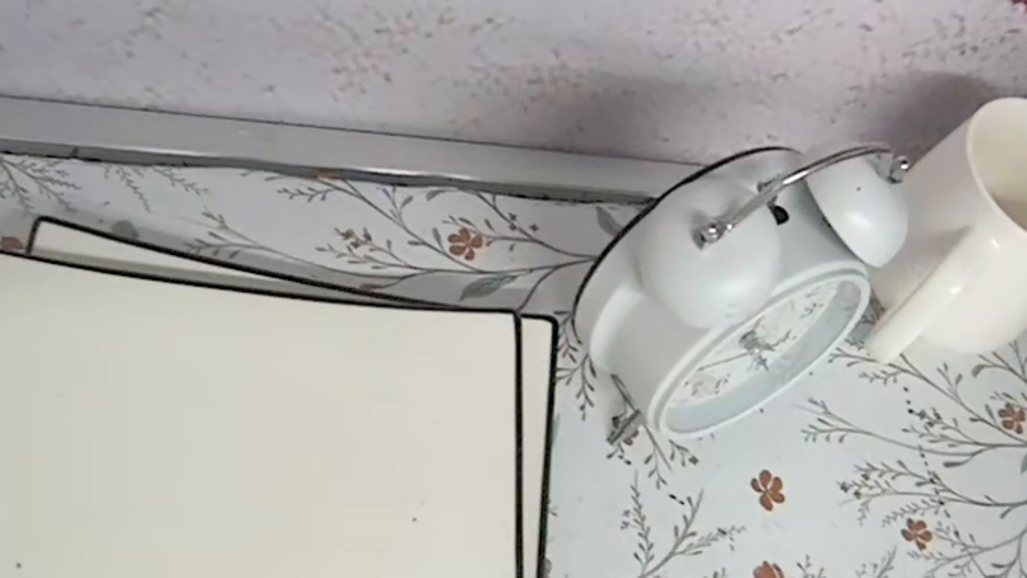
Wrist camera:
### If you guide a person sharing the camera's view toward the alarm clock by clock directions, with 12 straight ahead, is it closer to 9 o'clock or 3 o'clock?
3 o'clock

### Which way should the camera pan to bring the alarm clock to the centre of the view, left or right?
right

